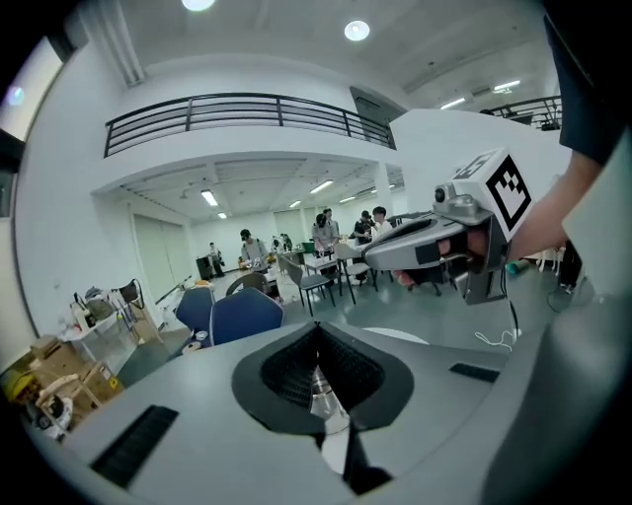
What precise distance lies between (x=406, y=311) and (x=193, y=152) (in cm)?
383.8

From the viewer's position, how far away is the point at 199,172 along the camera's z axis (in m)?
2.507

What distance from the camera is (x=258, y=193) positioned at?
510.2cm

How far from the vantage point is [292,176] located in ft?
13.558

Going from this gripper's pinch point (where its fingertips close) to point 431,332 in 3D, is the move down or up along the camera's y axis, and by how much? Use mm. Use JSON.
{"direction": "down", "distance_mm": 825}

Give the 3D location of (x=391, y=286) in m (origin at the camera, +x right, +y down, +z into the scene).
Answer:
(1.321, 0.644, 2.448)

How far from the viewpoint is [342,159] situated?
3.140m

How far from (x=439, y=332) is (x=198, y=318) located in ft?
7.726

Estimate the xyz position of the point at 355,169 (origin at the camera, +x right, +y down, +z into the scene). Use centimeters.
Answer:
(134.1, -279.5, 467.5)

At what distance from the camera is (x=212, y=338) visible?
2.102 feet

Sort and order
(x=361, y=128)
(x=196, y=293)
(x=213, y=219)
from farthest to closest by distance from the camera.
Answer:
(x=213, y=219) > (x=361, y=128) > (x=196, y=293)

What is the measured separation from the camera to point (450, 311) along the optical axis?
1.392 metres

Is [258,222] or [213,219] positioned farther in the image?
[258,222]

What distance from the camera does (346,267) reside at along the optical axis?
7.757 feet

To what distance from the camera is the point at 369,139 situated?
3.812m

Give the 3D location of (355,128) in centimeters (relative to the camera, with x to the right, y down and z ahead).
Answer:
(105.9, -339.3, 341.4)

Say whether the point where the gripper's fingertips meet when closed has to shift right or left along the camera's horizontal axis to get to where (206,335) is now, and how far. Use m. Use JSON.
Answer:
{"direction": "left", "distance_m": 0.988}

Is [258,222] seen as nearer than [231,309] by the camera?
No

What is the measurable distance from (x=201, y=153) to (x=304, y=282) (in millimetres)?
2560

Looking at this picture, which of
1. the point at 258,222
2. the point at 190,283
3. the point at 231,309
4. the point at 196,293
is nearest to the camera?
the point at 231,309

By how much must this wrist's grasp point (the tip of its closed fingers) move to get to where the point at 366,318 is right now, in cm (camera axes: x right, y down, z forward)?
(64.7, 83.9, 169.8)

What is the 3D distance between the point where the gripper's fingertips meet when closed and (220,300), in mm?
939

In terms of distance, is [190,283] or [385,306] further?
[190,283]

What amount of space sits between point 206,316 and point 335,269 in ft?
8.672

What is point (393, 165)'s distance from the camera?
3869 millimetres

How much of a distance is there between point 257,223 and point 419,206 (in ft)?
24.362

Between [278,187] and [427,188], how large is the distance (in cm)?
479.2
